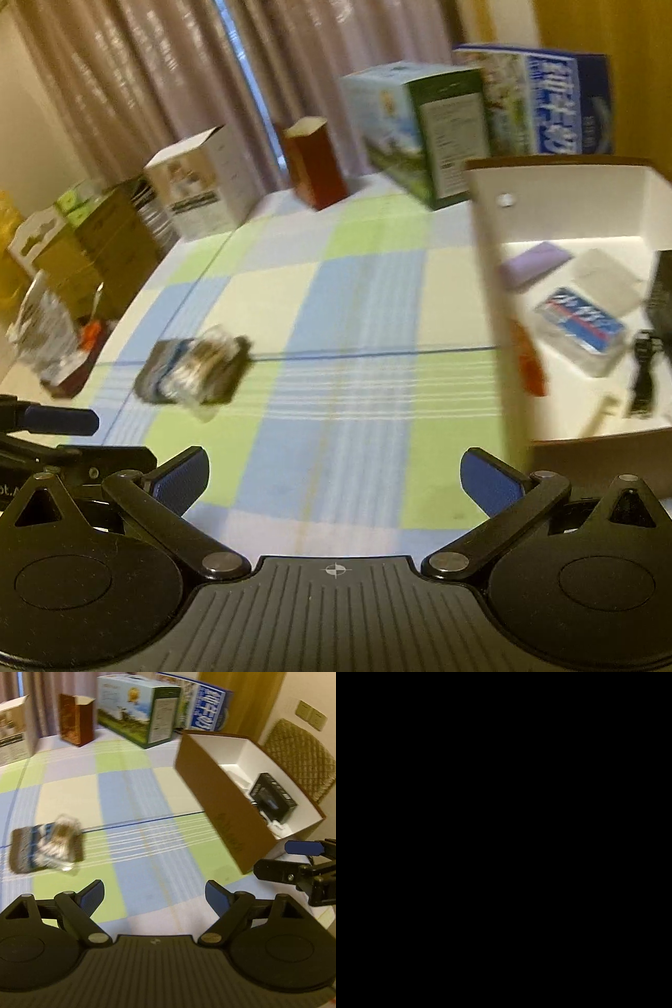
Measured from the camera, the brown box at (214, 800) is 38.0 cm away.
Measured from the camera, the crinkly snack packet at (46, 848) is 26.5 cm away.
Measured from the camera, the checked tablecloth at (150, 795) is 42.3 cm away.
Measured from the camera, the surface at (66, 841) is 27.9 cm away.
